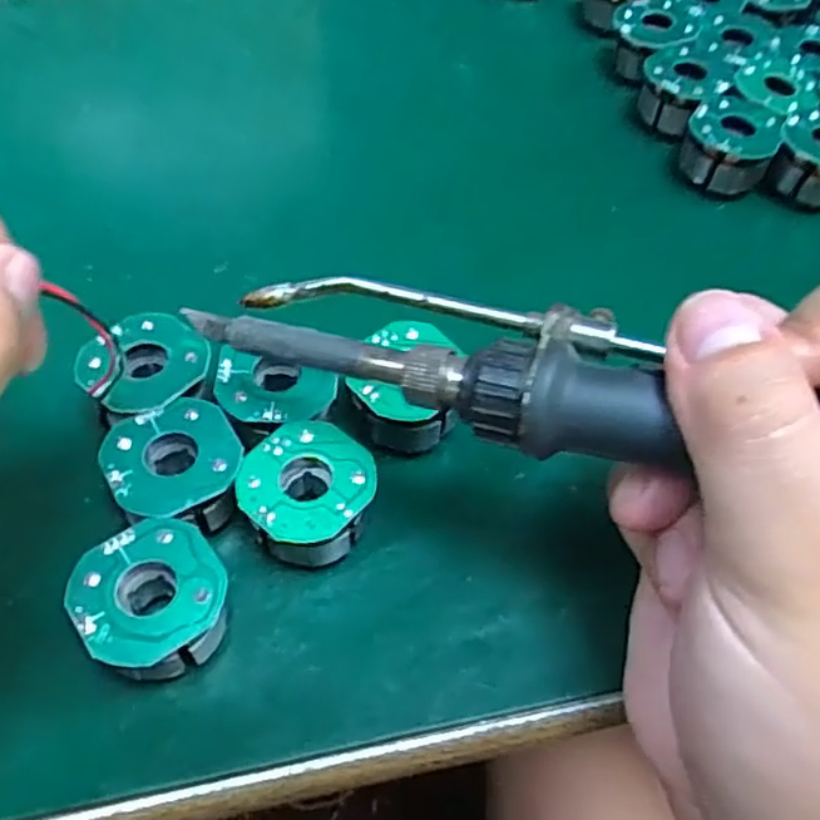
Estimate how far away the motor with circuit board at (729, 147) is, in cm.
27.7
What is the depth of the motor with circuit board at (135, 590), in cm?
17.4
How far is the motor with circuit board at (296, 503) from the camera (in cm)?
19.1
